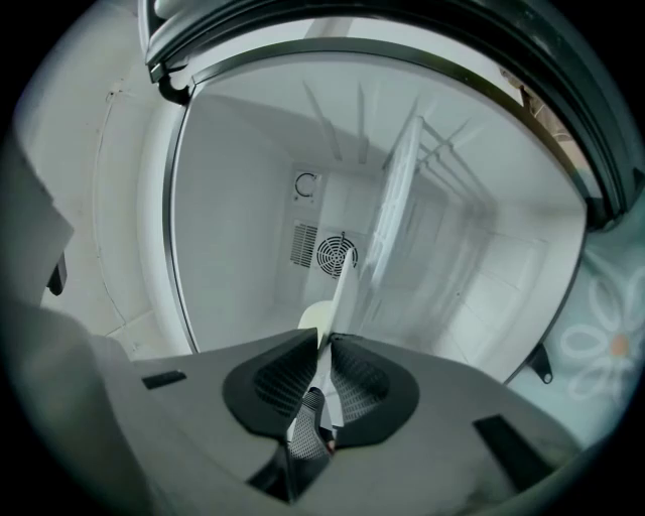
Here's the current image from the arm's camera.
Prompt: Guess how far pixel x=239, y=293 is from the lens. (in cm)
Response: Estimated at 23.4 centimeters.

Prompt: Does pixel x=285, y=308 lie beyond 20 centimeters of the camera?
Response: Yes

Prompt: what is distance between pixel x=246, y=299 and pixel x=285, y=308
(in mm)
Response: Somewhere around 122 millimeters.

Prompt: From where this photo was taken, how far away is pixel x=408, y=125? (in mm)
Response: 92 millimeters, roughly.

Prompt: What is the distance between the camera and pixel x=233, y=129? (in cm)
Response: Depth: 12.4 centimeters.

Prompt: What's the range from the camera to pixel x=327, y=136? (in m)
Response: Approximately 0.156 meters.

